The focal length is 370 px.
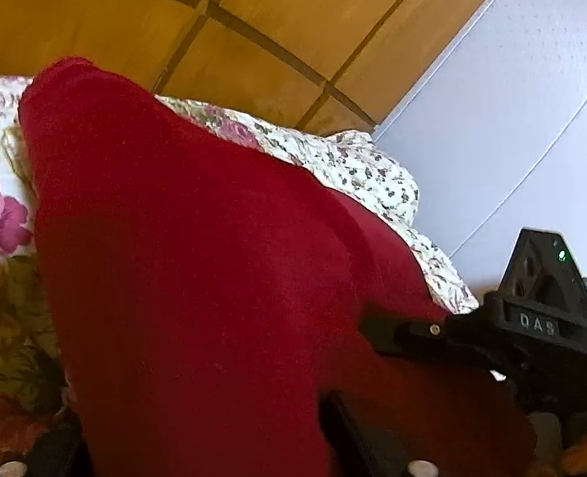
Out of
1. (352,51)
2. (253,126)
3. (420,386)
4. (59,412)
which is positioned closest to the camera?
(59,412)

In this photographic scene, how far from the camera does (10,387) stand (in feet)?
0.297

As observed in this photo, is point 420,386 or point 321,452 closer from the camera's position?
point 321,452

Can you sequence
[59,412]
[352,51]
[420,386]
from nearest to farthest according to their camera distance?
[59,412]
[420,386]
[352,51]

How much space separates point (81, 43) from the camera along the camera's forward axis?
33.2 centimetres

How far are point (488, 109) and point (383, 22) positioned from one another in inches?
17.80

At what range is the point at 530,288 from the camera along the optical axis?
194mm

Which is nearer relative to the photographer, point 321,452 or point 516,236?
point 321,452

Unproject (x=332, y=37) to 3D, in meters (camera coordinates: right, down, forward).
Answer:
(0.093, -0.391, 0.645)

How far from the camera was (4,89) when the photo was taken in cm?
22.0

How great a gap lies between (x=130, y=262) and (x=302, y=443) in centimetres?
6.6

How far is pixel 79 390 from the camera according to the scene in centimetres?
7.5

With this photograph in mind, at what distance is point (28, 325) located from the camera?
113mm

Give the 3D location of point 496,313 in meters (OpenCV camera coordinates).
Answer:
(0.089, 0.028, 0.141)

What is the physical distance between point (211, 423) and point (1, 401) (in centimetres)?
7.9

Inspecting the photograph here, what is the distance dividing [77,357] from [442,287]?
2.237 feet

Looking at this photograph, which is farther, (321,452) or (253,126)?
(253,126)

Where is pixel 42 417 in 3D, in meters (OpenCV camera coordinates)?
(-0.082, 0.058, 0.091)

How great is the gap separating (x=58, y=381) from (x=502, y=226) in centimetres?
109.3

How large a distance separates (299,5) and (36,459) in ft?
2.118

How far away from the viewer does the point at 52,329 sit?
0.393ft

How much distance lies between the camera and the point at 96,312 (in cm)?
8.4

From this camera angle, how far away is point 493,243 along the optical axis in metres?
0.961
